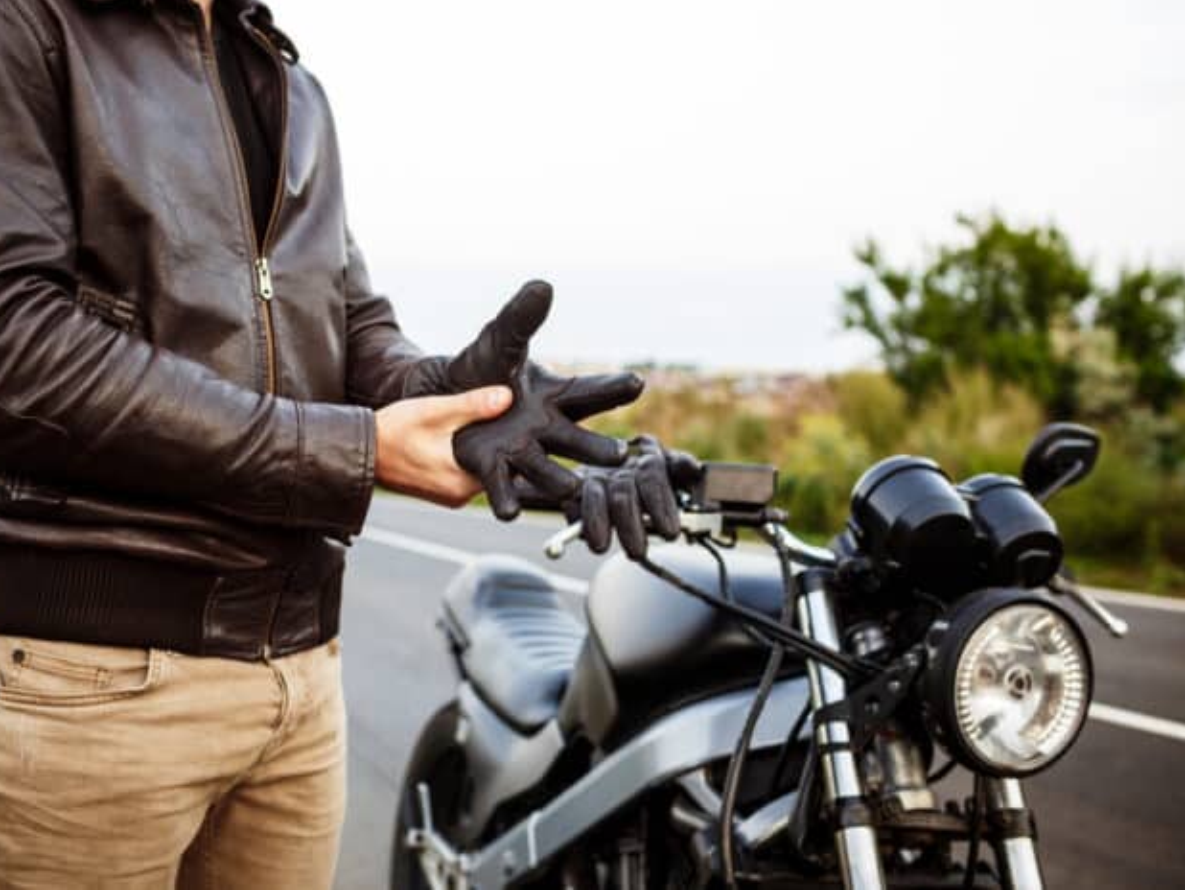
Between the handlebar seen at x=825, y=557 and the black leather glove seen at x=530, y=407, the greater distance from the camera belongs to the handlebar.
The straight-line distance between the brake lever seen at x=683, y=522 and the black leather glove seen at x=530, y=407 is 0.3 m.
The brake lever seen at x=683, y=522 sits 1.7 m from the camera.
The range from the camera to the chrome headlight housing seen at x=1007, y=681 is 1.5 m.
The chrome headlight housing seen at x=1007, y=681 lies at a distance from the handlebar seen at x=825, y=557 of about 0.3 m.
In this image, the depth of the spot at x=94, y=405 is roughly 1.4 m.
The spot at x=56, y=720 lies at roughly 1.5 m from the camera.
